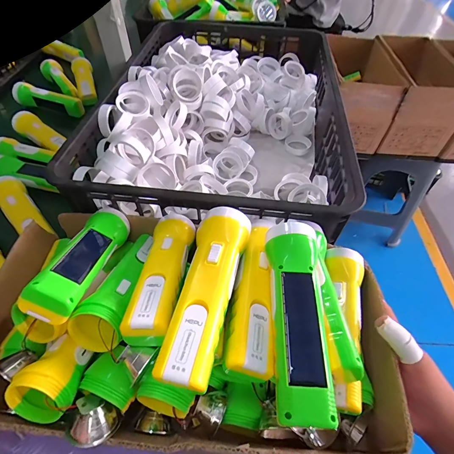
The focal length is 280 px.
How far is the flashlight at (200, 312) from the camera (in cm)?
26.1
